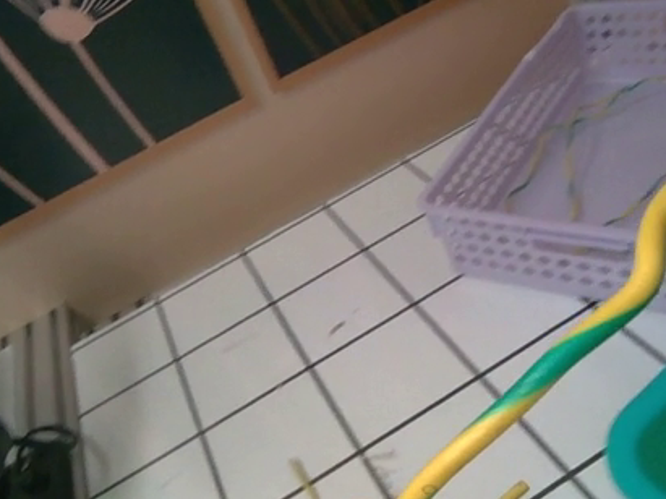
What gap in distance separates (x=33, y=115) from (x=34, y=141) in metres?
0.03

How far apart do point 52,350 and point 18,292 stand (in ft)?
0.28

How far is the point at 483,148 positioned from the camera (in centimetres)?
55.3

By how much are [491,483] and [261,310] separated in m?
0.28

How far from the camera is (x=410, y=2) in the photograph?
28.41 inches

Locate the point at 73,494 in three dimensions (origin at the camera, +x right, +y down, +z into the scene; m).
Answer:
(-0.200, 0.190, 0.491)

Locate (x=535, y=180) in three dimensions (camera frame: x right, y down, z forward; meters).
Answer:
(0.188, -0.063, 0.587)

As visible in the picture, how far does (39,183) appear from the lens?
664 mm

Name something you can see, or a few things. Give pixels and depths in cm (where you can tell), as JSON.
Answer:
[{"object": "lilac basket", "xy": [665, 132], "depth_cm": 57.4}, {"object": "green-and-yellow striped cable", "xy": [618, 295]}]

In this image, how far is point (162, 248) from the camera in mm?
740

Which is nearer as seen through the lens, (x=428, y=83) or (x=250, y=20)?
(x=250, y=20)

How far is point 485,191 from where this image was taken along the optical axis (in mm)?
560

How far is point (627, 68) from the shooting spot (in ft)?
2.14

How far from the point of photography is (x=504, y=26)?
0.78 m

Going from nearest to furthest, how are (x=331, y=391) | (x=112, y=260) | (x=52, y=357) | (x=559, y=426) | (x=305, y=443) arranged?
(x=559, y=426) < (x=305, y=443) < (x=331, y=391) < (x=52, y=357) < (x=112, y=260)

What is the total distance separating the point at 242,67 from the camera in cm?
68.7

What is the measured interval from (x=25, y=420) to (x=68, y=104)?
301 mm

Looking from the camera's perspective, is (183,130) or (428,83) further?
(428,83)
